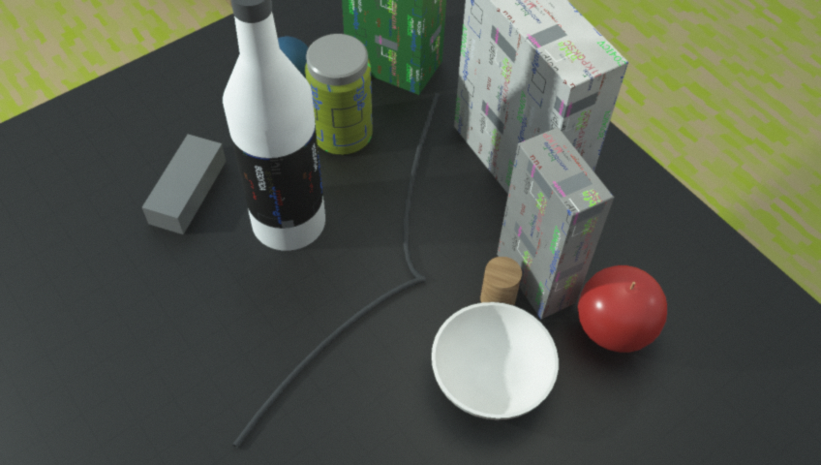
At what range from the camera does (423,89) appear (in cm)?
101.1

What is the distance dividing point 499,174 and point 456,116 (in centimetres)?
8.6

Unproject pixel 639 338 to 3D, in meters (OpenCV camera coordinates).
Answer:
(0.205, 0.095, 0.782)

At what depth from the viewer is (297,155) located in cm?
77.2

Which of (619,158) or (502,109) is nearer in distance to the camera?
(502,109)

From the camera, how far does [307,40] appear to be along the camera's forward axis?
105.2cm

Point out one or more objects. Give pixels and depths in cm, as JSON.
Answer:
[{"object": "box", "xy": [553, 220], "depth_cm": 73.6}]

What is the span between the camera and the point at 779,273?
881 millimetres

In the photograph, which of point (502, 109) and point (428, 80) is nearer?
point (502, 109)

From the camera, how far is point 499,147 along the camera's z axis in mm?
901

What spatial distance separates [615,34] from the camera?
2281 millimetres

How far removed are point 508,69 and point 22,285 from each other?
0.516 metres

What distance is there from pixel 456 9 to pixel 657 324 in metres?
0.498

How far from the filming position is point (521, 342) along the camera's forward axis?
2.699 ft

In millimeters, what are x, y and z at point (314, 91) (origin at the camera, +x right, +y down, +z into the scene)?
(-97, -142, 880)

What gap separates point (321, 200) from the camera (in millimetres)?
868

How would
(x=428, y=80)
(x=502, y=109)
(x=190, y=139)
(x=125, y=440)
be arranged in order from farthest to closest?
(x=428, y=80) > (x=190, y=139) > (x=502, y=109) > (x=125, y=440)

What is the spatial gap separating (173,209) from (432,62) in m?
0.338
